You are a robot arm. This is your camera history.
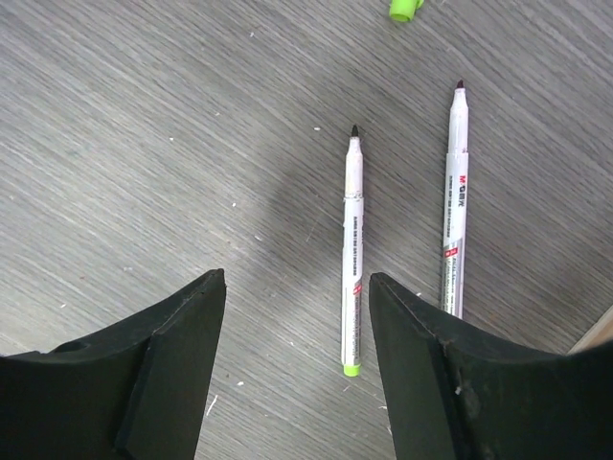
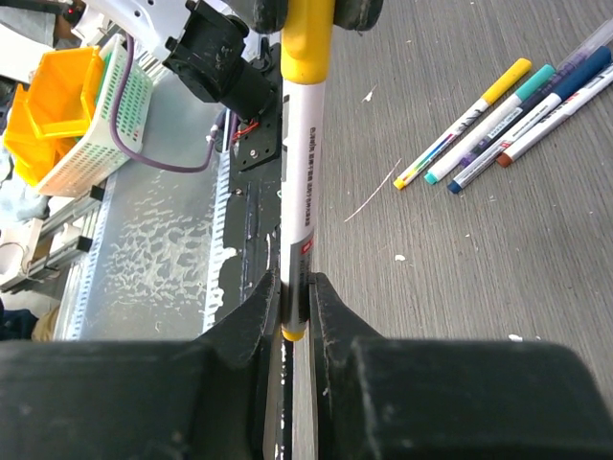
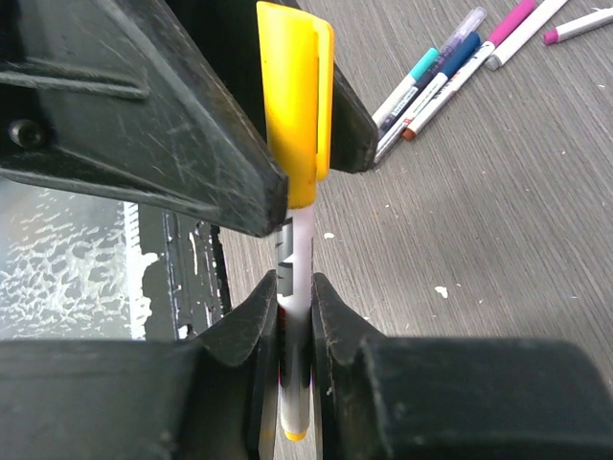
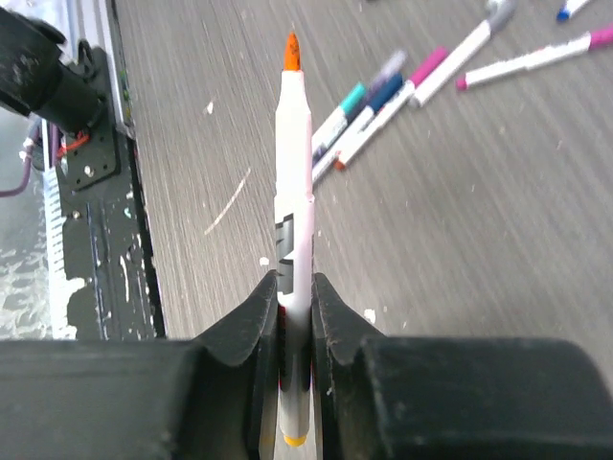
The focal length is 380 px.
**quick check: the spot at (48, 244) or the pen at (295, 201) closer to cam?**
pen at (295, 201)

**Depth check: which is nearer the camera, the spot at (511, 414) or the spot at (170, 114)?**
spot at (511, 414)

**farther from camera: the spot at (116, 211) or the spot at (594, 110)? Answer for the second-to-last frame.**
spot at (116, 211)

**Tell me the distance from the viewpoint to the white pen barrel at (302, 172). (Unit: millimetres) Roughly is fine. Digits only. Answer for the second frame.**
99

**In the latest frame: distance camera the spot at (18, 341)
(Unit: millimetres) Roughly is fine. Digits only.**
35

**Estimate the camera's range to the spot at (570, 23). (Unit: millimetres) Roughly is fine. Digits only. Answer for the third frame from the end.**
294

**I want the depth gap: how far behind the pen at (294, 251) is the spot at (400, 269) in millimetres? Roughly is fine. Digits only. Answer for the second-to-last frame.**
204

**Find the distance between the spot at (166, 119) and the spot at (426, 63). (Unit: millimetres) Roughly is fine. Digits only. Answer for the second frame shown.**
521

